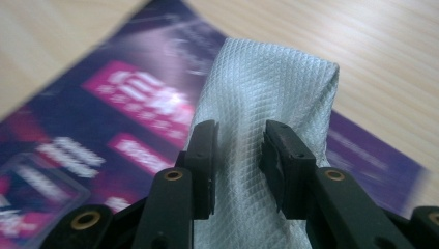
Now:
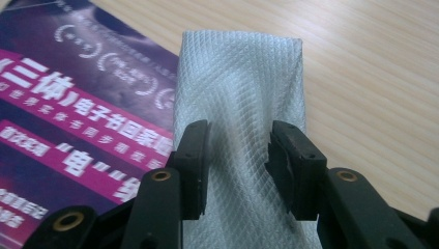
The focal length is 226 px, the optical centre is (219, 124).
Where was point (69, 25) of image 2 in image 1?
[176, 40]
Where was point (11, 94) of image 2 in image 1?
[126, 107]
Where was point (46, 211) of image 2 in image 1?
hidden
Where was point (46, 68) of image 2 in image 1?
[157, 83]
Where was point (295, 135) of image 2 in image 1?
on the gripper
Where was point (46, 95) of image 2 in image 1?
[159, 110]
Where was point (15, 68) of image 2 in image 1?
[130, 81]
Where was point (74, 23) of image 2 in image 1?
[180, 38]
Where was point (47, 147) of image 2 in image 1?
[164, 164]
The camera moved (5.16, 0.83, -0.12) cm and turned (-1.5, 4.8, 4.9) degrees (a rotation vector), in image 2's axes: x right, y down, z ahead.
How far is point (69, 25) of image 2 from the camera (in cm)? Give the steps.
Match in image 1: (176, 40)
Lens distortion: small
Corrected for the turn = (176, 40) rotated by (1.5, -4.8, -4.9) degrees = (148, 36)
Shift in x = 148 - 69 = 79 px
Pixels from centre = 148 - 219 = -71 px
Depth = (focal length * move right - pixels from centre * move ahead) / shift = (226 * 5.16 - (-71) * (-0.12)) / 79 = (1166.16 - 8.52) / 79 = 1157.64 / 79 = 14.7 cm
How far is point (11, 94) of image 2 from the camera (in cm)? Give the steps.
Match in image 1: (126, 107)
Lens distortion: small
Corrected for the turn = (126, 107) rotated by (1.5, -4.8, -4.9) degrees = (101, 109)
Shift in x = 101 - 11 = 90 px
Pixels from centre = 101 - 219 = -118 px
Depth = (focal length * move right - pixels from centre * move ahead) / shift = (226 * 5.16 - (-118) * (-0.12)) / 90 = (1166.16 - 14.16) / 90 = 1152 / 90 = 12.8 cm
